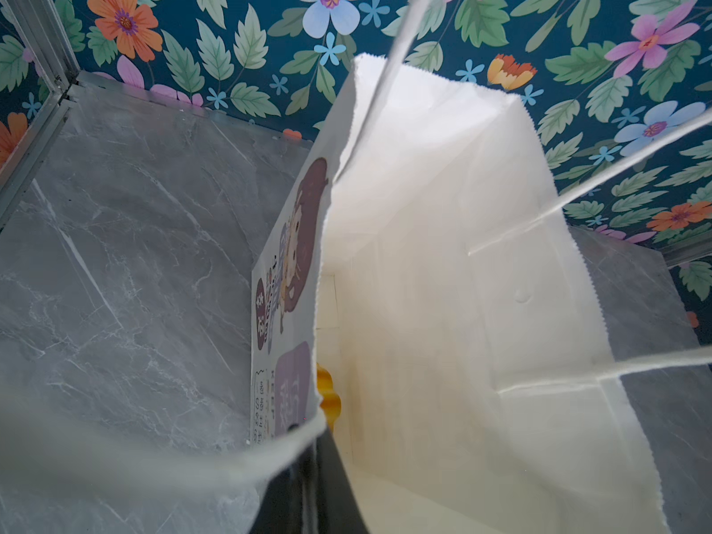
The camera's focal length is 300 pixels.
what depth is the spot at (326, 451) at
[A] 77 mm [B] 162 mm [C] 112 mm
[A]
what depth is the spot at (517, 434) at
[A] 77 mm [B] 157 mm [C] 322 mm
[B]
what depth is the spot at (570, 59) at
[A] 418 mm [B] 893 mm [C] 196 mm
[A]
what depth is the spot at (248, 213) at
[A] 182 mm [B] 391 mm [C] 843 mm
[B]
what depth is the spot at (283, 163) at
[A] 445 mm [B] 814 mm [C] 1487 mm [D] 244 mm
[A]
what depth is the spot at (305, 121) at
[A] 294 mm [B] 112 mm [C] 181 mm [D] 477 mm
[D]
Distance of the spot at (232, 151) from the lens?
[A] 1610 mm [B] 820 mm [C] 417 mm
[C]
